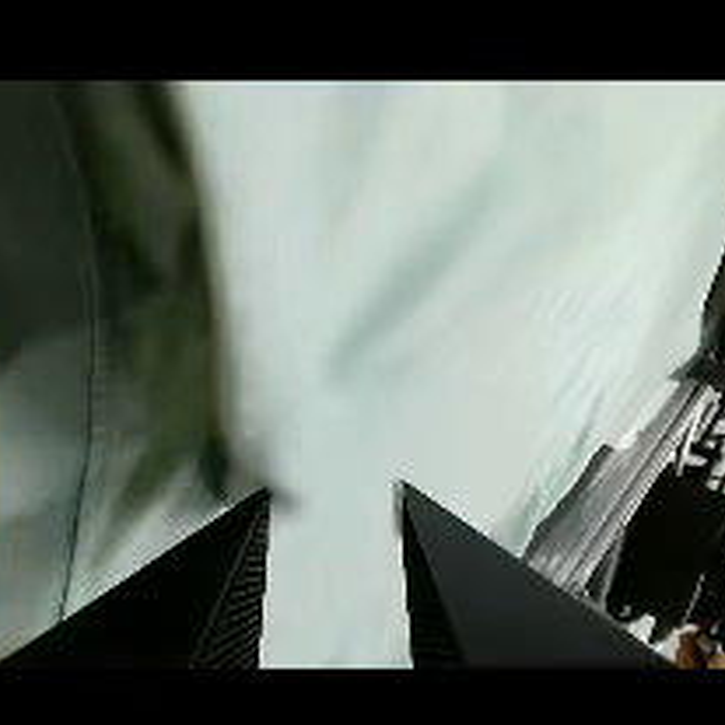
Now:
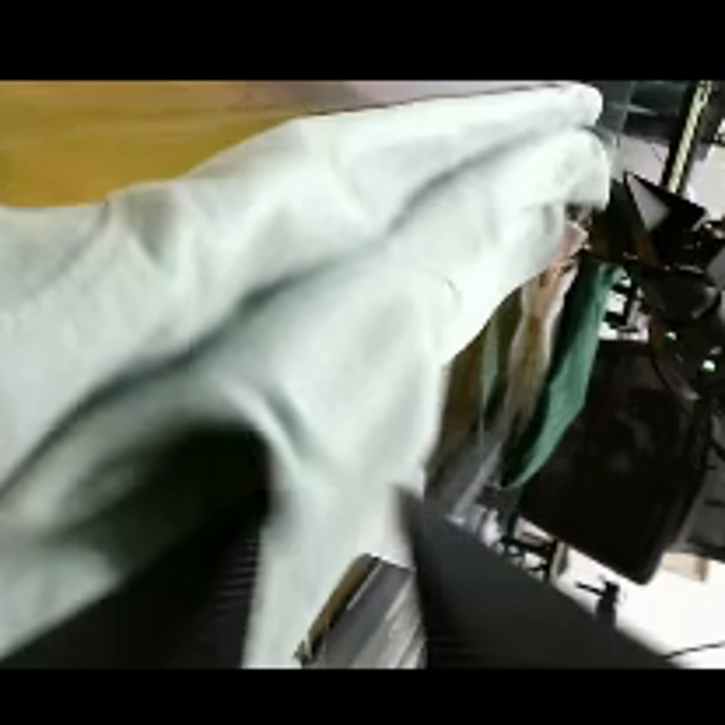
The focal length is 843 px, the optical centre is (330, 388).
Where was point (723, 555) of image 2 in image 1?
out of view
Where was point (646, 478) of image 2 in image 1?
out of view
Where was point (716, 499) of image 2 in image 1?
out of view
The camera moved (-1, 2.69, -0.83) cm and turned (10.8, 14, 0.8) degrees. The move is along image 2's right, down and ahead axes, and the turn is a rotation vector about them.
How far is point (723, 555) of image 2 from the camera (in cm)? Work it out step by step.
Match in image 1: out of view, so can't triangulate
Depth ≈ 167.4 cm
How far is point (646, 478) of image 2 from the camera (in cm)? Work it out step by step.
Match in image 1: out of view, so can't triangulate
Depth ≈ 171.0 cm
